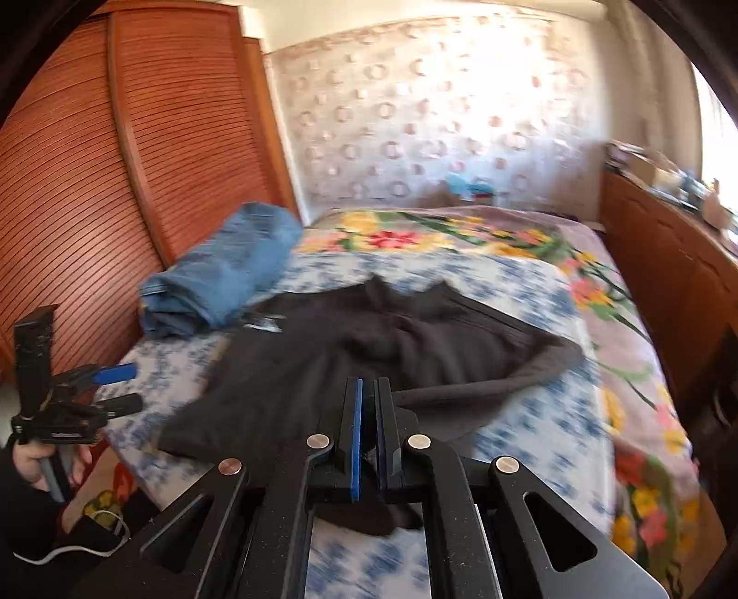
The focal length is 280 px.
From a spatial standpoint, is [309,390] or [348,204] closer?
[309,390]

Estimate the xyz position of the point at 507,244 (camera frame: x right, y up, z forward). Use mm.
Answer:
(563, 282, 1038)

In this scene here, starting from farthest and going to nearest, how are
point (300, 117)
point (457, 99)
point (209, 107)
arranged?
point (300, 117) > point (457, 99) > point (209, 107)

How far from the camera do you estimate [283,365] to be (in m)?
0.32

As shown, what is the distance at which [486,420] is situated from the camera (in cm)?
23.8

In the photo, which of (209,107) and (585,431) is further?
(209,107)

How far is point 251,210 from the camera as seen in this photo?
0.53m

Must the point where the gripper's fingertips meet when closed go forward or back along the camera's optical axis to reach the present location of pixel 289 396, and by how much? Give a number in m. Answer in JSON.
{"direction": "forward", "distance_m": 0.150}

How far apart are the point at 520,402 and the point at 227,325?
401 millimetres

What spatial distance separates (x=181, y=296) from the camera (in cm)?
39.0

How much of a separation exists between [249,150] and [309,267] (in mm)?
998

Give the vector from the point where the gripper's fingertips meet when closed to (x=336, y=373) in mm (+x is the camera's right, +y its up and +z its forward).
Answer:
(-34, -26, 174)

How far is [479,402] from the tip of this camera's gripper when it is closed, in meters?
0.16

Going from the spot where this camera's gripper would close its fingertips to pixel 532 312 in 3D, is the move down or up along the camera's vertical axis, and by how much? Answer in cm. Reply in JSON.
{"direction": "up", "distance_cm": 4.0}

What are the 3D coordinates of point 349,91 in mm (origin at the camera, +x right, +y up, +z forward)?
(-128, 1631, 1635)

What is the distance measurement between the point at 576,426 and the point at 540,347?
10.6cm

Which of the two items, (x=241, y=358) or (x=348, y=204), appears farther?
(x=348, y=204)

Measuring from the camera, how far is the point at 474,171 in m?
1.77

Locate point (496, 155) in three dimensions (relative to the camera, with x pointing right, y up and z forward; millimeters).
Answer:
(900, 1109, 1632)

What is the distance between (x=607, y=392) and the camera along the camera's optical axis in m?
0.46

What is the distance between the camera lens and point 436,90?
146.8 centimetres

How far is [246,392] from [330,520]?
0.537 feet

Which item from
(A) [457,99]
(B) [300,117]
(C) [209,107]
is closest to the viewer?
(C) [209,107]

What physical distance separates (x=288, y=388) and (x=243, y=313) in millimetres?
174

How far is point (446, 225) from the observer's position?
1.24 meters

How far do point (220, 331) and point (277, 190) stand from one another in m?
1.18

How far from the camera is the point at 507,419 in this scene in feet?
0.79
